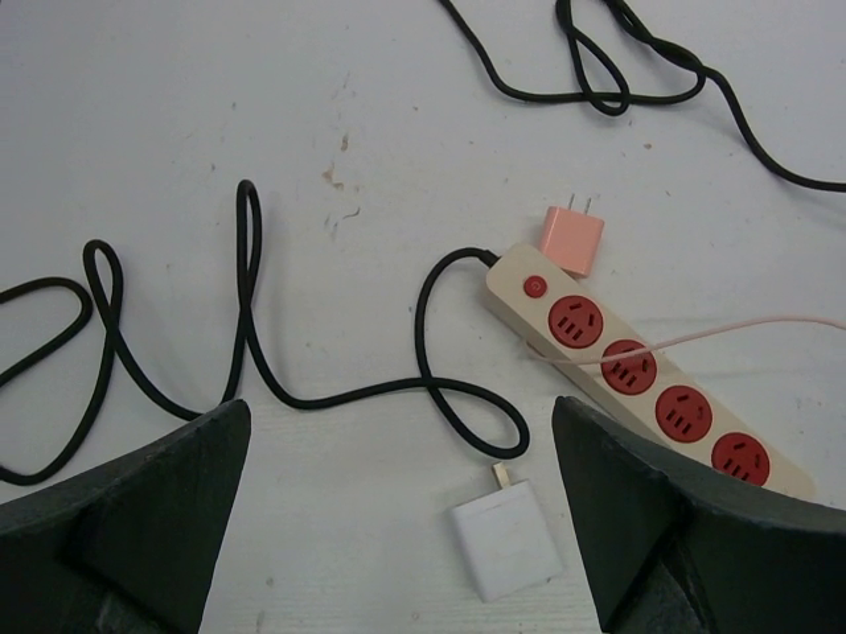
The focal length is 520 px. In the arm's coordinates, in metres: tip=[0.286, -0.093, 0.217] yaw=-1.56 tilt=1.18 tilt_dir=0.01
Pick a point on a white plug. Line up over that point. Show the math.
White plug: at (509, 551)
Where the gripper would land: (410, 461)
Gap right in the picture ≈ 0.059 m
Gap up in the picture ≈ -0.053 m
Picture right, in the arm's axes = (cos(yaw), sin(yaw)) = (cos(-1.56), sin(-1.56)) = (0.011, -1.000)
Picture up, in the arm's axes = (-sin(yaw), cos(yaw)) = (1.000, 0.011)
Move = gap right * picture right + gap up * picture up = 0.059 * (0.011, -1.000) + (-0.053) * (1.000, 0.011) = (-0.052, -0.060) m
Target = tip + move = (0.286, -0.093) + (-0.052, -0.060) = (0.234, -0.153) m
Length of the move = sqrt((-0.052)^2 + (-0.060)^2) = 0.079 m
Lined up to begin with (within 0.02 m)? 0.079 >= 0.02, so no
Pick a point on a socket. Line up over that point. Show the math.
Socket: at (648, 406)
Where the gripper would land: (410, 461)
Gap right in the picture ≈ 0.152 m
Gap up in the picture ≈ 0.032 m
Picture right, in the arm's axes = (cos(yaw), sin(yaw)) = (cos(-1.56), sin(-1.56)) = (0.011, -1.000)
Picture up, in the arm's axes = (-sin(yaw), cos(yaw)) = (1.000, 0.011)
Move = gap right * picture right + gap up * picture up = 0.152 * (0.011, -1.000) + 0.032 * (1.000, 0.011) = (0.034, -0.152) m
Target = tip + move = (0.286, -0.093) + (0.034, -0.152) = (0.320, -0.245) m
Length of the move = sqrt(0.034^2 + (-0.152)^2) = 0.156 m
Lined up to begin with (within 0.02 m)? 0.156 >= 0.02, so no
